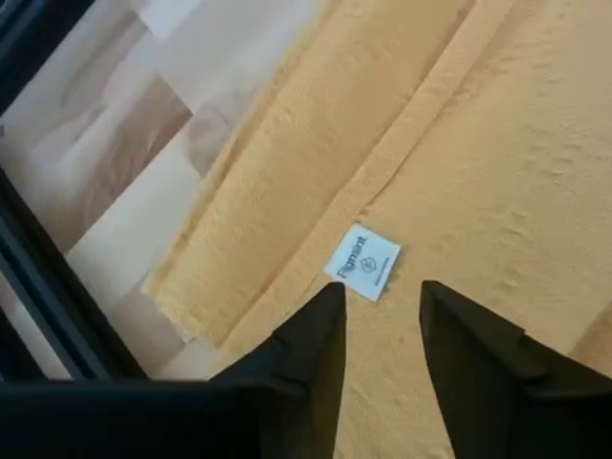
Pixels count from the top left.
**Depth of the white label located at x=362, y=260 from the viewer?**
Looks like 7.7 inches.

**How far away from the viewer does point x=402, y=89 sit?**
About 7.7 inches.

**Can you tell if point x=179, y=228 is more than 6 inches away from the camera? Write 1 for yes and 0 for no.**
1

